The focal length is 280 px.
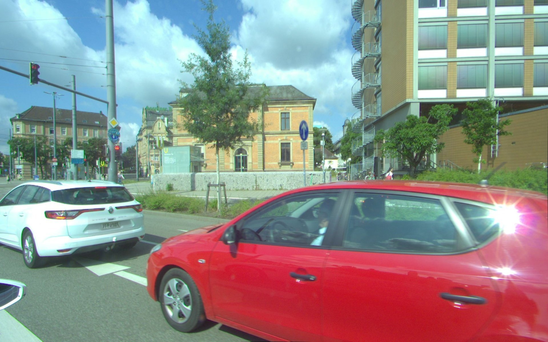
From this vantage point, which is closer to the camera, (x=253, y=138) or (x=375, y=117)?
(x=253, y=138)

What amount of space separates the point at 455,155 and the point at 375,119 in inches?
496

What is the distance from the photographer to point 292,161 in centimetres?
3909

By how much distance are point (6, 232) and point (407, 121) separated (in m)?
26.3

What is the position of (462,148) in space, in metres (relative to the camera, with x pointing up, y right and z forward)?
(2.30, 16.45, 24.49)

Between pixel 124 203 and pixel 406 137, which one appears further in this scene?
pixel 406 137

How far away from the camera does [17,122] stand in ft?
246

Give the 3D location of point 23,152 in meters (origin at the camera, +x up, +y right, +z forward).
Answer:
(6.01, -67.01, 74.91)

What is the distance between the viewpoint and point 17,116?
246ft

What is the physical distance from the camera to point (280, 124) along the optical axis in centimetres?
3916

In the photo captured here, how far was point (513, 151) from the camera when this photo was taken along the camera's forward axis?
19.5 m

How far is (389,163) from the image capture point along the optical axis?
3221cm

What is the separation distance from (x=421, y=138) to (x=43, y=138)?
8670 centimetres

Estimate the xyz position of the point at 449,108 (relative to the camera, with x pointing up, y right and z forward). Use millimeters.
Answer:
(5298, 14176, 22643)

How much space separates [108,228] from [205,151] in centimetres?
3603

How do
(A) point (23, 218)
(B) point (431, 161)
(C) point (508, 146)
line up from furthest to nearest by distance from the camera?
(B) point (431, 161) → (C) point (508, 146) → (A) point (23, 218)

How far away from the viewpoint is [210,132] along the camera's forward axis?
9.71m

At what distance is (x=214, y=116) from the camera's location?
10632mm

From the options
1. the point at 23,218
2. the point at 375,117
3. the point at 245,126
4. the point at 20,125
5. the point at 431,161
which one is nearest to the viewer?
the point at 23,218

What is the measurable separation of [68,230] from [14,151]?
85.9 metres

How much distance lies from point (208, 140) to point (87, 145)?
83.0 meters

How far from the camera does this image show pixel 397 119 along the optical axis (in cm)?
2980

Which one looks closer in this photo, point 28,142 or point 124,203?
point 124,203
